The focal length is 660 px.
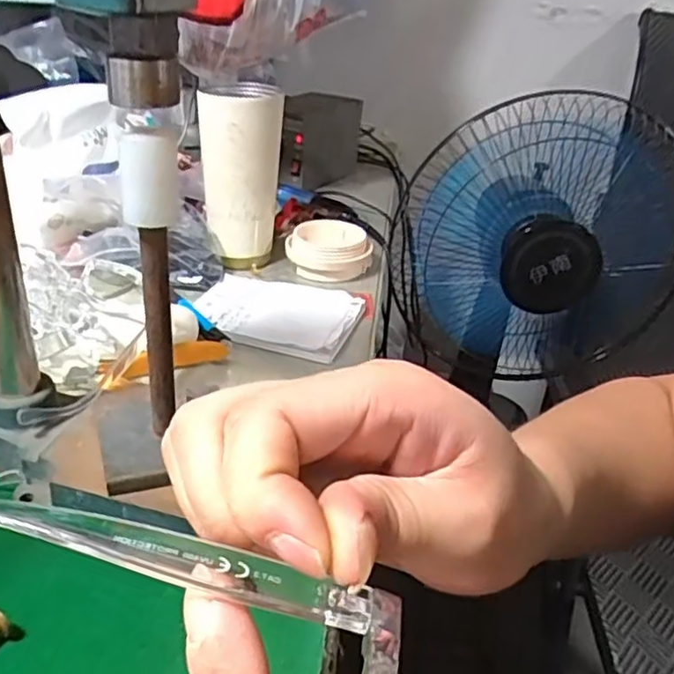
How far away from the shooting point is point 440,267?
771 mm

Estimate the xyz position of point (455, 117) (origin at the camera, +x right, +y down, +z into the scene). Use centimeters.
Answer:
(24.5, -46.0, 145.7)

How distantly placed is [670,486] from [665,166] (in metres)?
0.55

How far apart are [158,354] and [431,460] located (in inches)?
8.13

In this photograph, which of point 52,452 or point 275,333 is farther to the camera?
point 275,333

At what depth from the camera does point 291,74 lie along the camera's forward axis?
1.19m

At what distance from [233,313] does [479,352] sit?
357 mm

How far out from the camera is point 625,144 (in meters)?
0.74

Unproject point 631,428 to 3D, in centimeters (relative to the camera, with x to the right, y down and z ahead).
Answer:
(13.9, 4.4, 32.5)

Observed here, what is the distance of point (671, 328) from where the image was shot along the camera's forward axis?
3.767ft

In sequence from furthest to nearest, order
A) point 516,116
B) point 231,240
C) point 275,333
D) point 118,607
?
1. point 516,116
2. point 231,240
3. point 275,333
4. point 118,607

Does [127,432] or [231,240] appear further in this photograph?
[231,240]

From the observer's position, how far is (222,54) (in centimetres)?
69.2

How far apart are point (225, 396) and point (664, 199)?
76.4cm

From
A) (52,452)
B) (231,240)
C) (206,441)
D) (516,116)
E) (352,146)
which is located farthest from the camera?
(352,146)

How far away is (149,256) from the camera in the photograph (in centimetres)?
31.4

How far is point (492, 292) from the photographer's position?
790 millimetres

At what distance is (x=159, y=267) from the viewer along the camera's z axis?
0.32 m

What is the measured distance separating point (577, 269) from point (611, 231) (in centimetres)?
10.2

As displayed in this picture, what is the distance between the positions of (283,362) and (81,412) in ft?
0.60

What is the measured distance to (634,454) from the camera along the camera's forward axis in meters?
0.32

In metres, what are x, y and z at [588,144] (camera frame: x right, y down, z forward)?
(0.274, -0.210, 0.774)

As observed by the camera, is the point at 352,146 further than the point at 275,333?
Yes
